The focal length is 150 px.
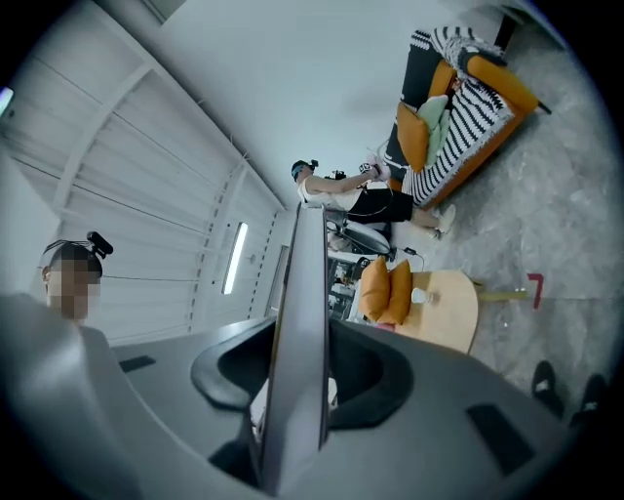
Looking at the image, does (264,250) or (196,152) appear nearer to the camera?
(196,152)

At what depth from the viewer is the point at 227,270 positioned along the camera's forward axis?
2.131 m

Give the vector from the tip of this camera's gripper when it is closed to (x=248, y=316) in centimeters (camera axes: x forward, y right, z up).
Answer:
(359.0, -155.3, -175.8)

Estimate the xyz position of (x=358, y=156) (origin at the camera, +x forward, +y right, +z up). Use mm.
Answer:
(1643, 680, 1204)

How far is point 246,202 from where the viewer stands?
271.2 centimetres

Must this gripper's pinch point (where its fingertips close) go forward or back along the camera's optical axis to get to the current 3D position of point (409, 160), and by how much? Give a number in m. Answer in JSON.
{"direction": "forward", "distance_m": 0.729}

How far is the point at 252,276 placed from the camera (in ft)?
11.677

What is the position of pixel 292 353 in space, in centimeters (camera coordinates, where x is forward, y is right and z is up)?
(7.8, -0.8, -6.1)

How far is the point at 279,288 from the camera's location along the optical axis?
4.022 m

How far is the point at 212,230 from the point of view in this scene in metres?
2.050

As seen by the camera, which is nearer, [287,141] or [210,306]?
[287,141]

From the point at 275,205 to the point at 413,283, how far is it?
11.809ft

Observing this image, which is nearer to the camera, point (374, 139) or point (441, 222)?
point (441, 222)

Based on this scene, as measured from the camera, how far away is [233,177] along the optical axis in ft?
6.961

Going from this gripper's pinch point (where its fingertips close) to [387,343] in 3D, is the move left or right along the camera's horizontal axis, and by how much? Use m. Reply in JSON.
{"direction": "right", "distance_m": 0.048}

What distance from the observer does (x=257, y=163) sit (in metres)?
2.294

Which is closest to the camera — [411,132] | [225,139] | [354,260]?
[411,132]

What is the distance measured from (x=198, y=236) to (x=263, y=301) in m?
2.548

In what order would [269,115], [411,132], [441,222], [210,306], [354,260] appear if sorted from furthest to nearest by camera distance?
[354,260], [210,306], [269,115], [441,222], [411,132]

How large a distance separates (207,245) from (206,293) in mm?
738

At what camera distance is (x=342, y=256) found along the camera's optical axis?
3.697 m

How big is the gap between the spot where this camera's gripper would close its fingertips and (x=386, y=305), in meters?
0.888

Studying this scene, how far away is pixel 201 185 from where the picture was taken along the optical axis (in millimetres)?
1681

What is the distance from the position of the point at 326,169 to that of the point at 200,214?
197.3 cm

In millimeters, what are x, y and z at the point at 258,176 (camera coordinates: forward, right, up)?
(2482, -852, 1370)

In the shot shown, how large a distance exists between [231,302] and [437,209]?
3737mm

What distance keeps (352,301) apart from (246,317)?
2.861 meters
